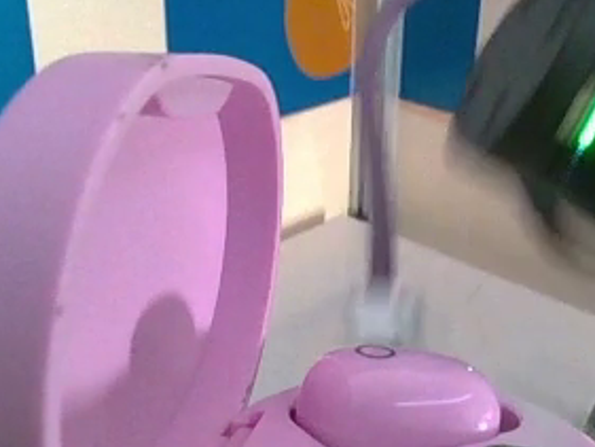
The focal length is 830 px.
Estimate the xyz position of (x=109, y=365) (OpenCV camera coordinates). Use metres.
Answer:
(-0.016, 0.012, 0.073)

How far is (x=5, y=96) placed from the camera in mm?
660

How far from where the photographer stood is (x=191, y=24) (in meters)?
0.76

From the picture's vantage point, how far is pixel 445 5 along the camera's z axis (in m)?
0.87

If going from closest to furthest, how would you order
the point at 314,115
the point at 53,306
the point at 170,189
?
the point at 53,306 → the point at 170,189 → the point at 314,115

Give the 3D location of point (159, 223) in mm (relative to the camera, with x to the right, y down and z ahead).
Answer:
(-12, 0, 77)

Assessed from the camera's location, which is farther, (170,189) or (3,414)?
(170,189)

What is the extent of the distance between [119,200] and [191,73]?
0.01 metres

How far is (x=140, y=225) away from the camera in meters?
0.07

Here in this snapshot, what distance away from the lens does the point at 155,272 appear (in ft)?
0.26

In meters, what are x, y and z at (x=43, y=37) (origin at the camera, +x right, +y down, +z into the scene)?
(-0.194, -0.144, 0.668)

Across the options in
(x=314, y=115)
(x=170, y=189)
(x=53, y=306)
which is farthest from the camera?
(x=314, y=115)

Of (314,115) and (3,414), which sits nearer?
(3,414)

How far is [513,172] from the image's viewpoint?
0.18m

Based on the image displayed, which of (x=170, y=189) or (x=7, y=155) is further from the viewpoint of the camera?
(x=170, y=189)

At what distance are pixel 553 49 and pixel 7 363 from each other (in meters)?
0.15

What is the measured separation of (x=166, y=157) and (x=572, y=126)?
120 millimetres

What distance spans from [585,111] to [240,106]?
0.11 m

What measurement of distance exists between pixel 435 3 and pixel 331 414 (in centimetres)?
85.0

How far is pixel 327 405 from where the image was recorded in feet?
0.27

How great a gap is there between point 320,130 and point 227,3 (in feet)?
0.67

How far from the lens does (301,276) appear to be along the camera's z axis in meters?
0.83

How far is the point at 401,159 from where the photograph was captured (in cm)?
98.0
